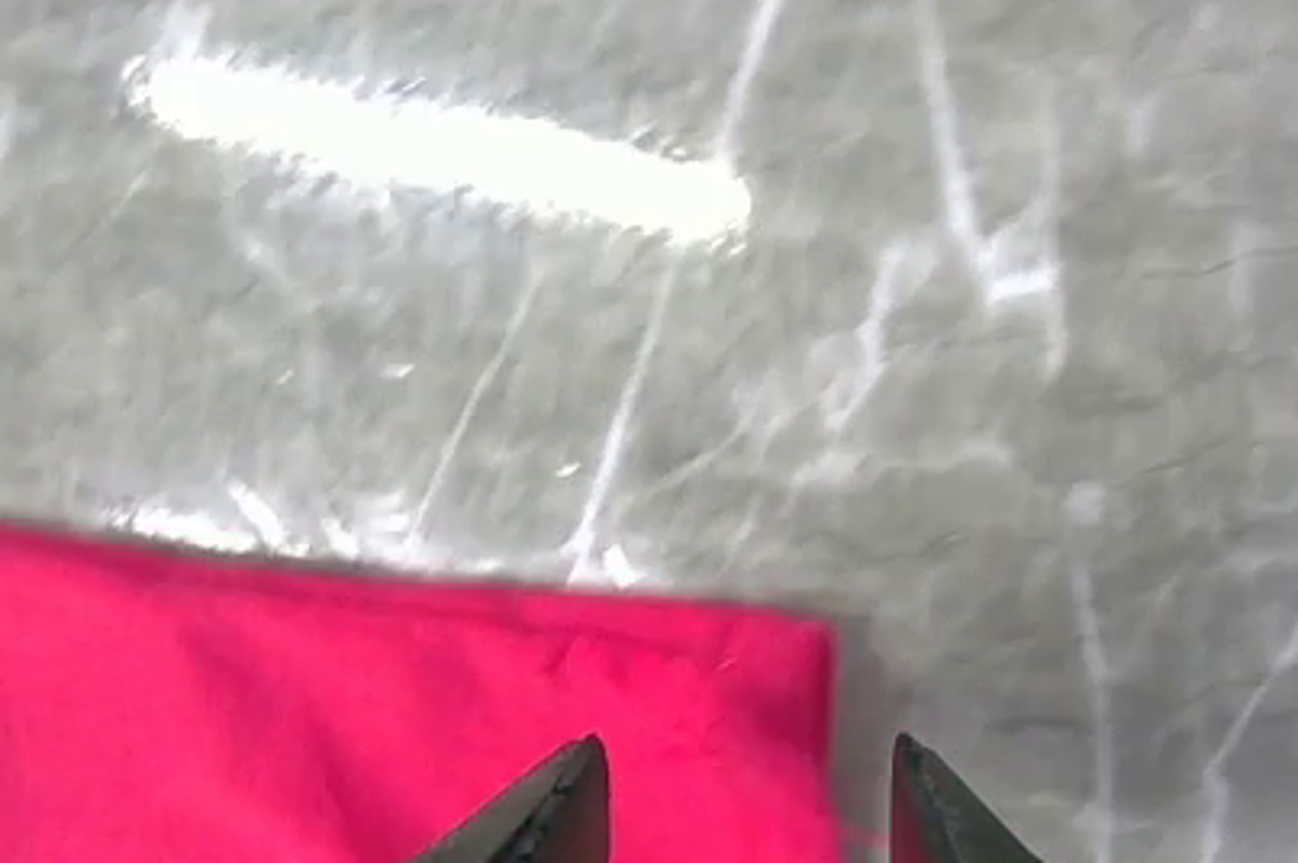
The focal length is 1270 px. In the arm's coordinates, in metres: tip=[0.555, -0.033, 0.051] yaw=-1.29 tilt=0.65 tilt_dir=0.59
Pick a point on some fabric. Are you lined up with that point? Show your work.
Fabric: pixel (43, 768)
Where the gripper would land, going straight down: (807, 684)
Error right in the image: about -0.134 m
Error up in the image: about -0.025 m
Image right, in the arm's axes = (cos(yaw), sin(yaw)) = (cos(-1.29), sin(-1.29)) = (0.277, -0.961)
Image up, in the arm's axes = (-sin(yaw), cos(yaw)) = (0.961, 0.277)
Move = error right * image right + error up * image up = -0.134 * (0.277, -0.961) + (-0.025) * (0.961, 0.277) = (-0.061, 0.122) m
New position = tip + move = (0.555, -0.033) + (-0.061, 0.122) = (0.494, 0.089) m
Length of the move = sqrt((-0.061)^2 + 0.122^2) = 0.136 m
Lined up (within 0.02 m)? 0.136 >= 0.02, so no
